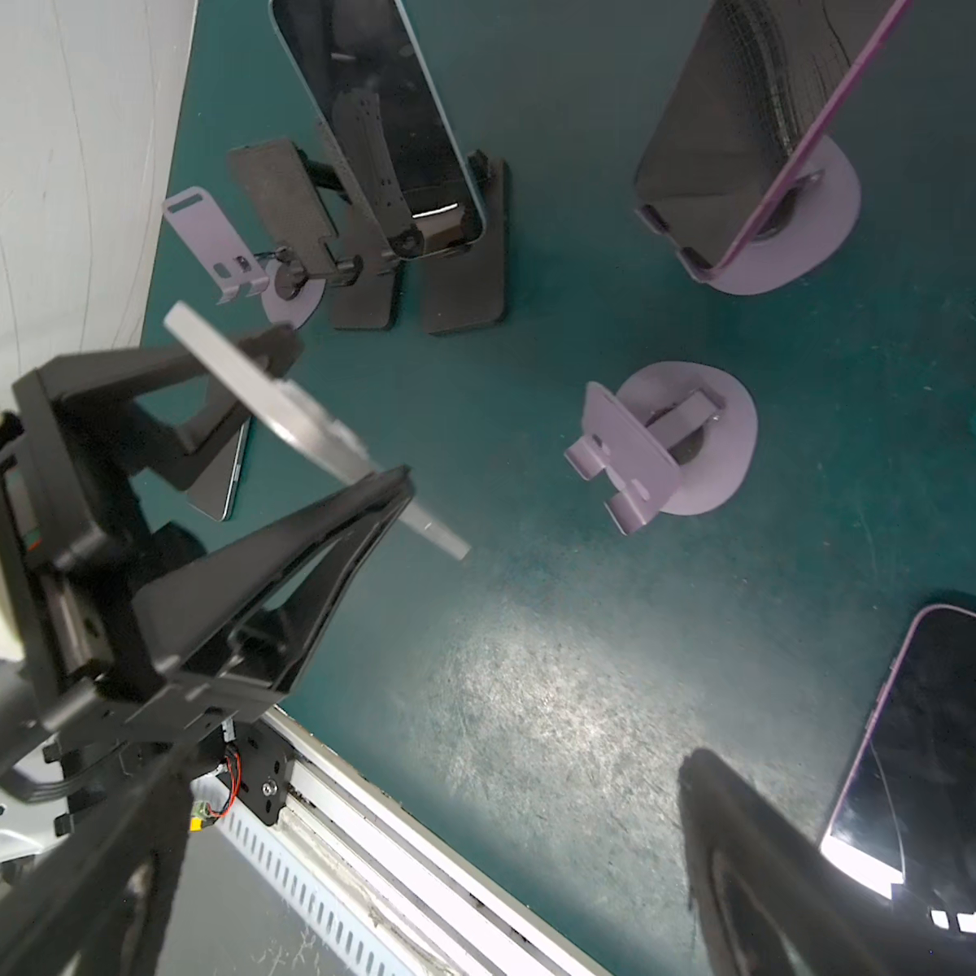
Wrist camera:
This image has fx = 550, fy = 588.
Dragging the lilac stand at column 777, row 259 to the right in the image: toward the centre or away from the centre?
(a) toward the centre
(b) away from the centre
(b) away from the centre
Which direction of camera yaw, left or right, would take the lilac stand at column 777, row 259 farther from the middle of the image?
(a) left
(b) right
(a) left
